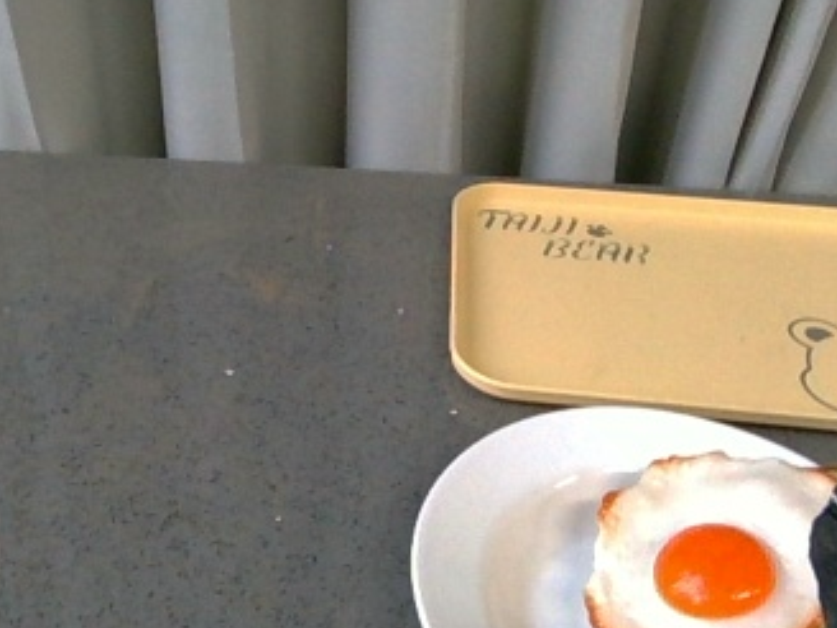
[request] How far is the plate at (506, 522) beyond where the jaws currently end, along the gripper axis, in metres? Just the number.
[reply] 0.232
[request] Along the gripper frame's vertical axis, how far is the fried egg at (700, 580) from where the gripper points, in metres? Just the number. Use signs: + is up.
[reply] -0.198
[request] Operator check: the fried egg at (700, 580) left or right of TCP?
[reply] right
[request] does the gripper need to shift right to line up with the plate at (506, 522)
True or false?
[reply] true
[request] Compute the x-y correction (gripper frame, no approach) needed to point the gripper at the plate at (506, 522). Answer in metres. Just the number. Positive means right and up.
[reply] (0.073, -0.215)
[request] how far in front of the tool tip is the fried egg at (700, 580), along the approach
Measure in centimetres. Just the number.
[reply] 18.2
